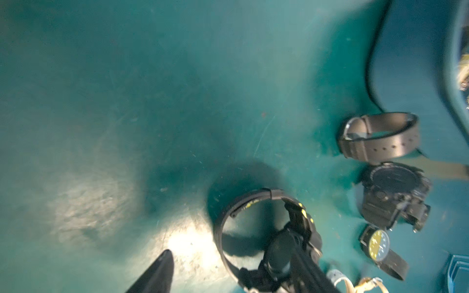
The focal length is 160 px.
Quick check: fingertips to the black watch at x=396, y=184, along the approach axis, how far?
7.7 centimeters
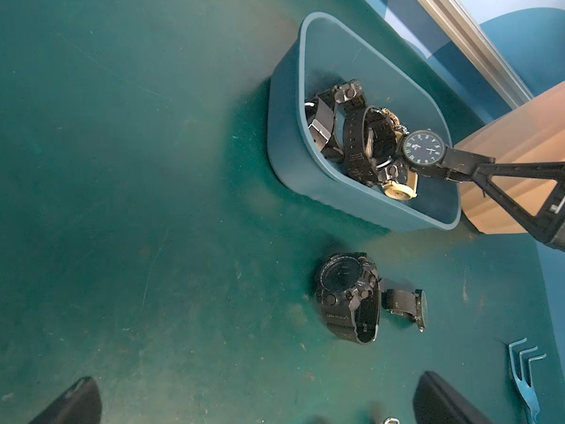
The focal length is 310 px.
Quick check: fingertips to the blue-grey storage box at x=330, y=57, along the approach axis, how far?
28.9 centimeters
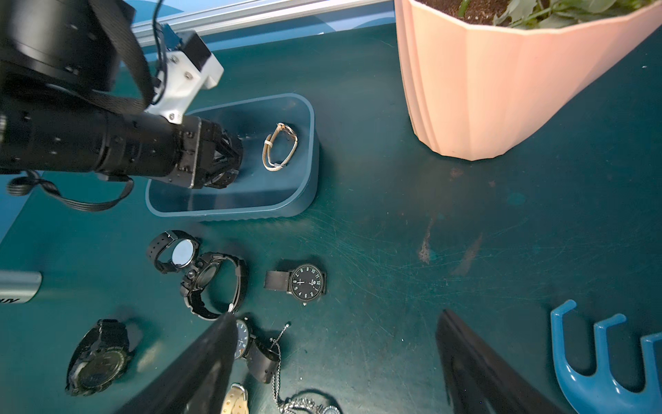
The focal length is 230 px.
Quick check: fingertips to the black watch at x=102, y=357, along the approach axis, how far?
10.7 centimeters
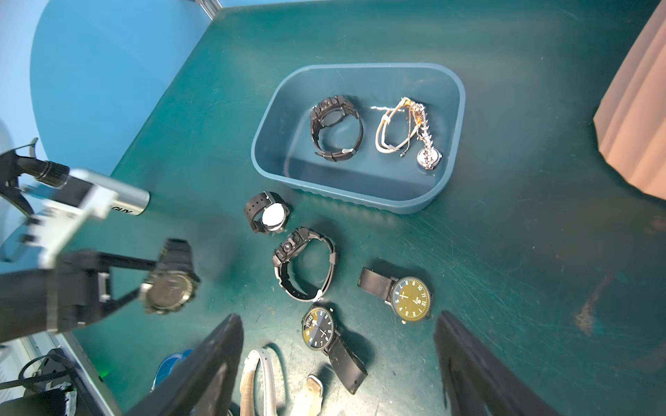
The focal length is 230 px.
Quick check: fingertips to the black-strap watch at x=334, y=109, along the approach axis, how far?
27.1 centimeters
